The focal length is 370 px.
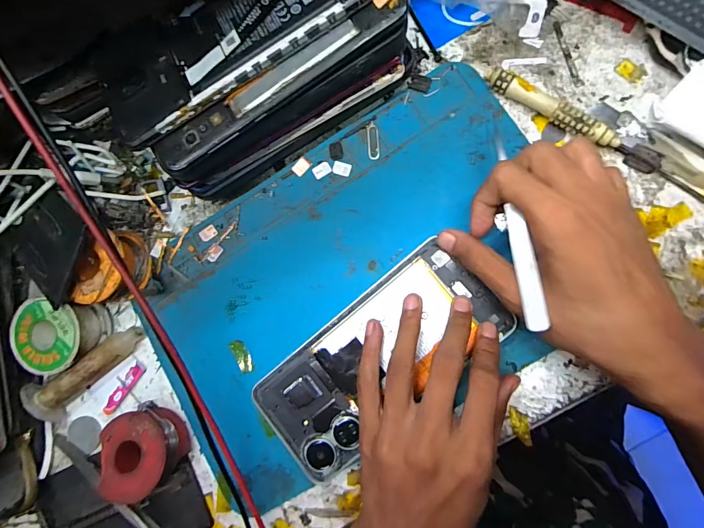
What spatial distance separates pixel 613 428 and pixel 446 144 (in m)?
0.441

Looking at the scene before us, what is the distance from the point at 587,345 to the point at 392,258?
0.400 feet

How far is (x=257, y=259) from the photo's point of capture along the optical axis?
270 mm

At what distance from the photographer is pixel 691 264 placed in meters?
0.229

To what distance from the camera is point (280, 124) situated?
223 mm

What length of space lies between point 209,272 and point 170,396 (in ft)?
0.312

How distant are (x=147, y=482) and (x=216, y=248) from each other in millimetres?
157

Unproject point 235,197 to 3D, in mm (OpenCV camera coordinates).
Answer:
(-87, -50, 279)

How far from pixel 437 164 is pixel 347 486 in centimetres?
22.5

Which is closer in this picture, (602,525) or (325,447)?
(325,447)

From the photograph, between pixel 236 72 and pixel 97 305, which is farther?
pixel 97 305

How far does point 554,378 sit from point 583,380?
0.017m

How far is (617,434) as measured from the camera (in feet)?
1.519

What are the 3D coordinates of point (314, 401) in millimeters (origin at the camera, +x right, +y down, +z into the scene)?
(-25, 91, 246)

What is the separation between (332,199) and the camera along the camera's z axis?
26.4 centimetres

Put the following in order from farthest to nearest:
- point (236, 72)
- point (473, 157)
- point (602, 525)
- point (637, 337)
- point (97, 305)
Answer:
point (602, 525) > point (97, 305) > point (473, 157) > point (236, 72) > point (637, 337)

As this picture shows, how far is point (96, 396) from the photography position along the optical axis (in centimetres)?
28.4

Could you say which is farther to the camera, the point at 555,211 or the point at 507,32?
the point at 507,32

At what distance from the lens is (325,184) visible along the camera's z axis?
0.266 meters

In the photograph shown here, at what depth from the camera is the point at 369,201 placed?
0.261 m

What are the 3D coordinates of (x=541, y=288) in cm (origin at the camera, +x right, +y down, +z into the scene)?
(9.9, 1.3, 19.6)

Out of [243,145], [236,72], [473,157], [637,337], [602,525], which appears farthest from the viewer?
[602,525]

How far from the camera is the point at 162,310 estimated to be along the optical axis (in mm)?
276
